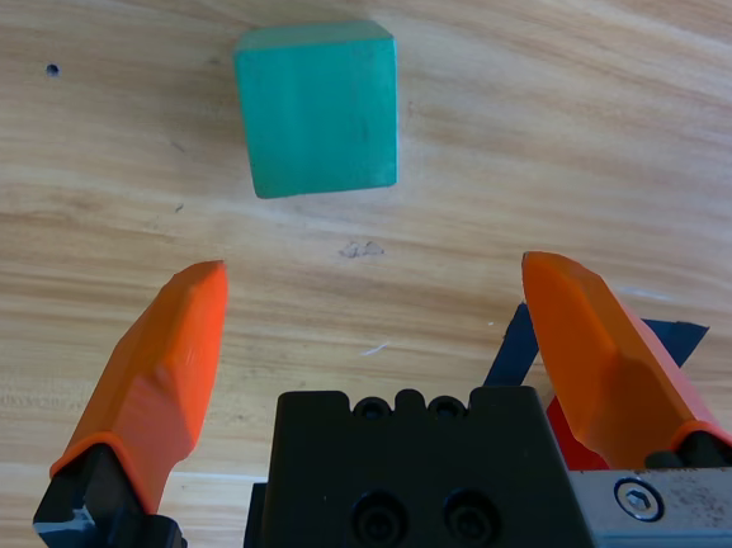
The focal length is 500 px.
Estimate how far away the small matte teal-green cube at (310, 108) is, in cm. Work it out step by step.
Physical span ≈ 4.0 cm
Endpoints: (242, 115), (396, 101)
Span in pixels = √((396 - 242)² + (115 - 101)²) = 155 px
Distance from the camera = focal length × physical span / span in pixels = 500 × 4.0 / 155 = 12.9 cm
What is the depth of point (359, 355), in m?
0.23
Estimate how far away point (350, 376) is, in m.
0.23
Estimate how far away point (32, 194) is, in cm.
17.5
